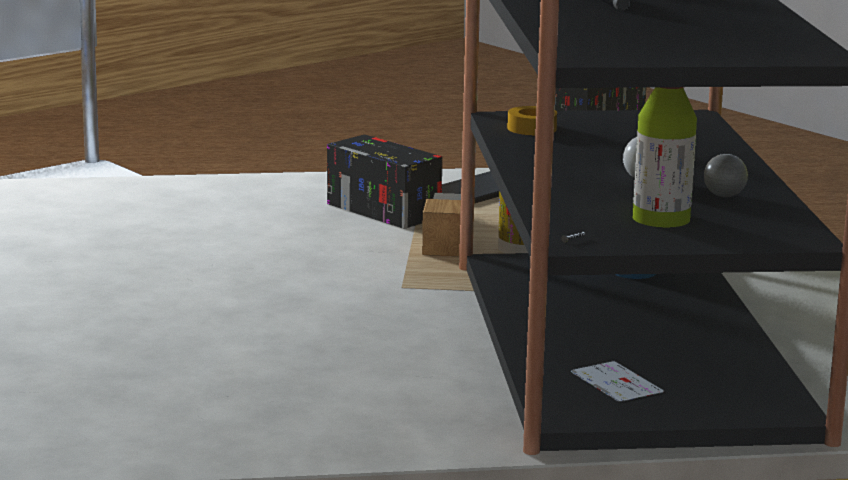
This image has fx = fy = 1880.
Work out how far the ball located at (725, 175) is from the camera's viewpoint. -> 184 cm
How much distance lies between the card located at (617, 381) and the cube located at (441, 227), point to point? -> 45 cm
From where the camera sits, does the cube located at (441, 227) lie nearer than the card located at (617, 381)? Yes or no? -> no
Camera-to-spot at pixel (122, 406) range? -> 182 cm
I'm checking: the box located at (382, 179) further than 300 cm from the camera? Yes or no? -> no
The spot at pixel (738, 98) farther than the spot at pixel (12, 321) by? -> 387 cm
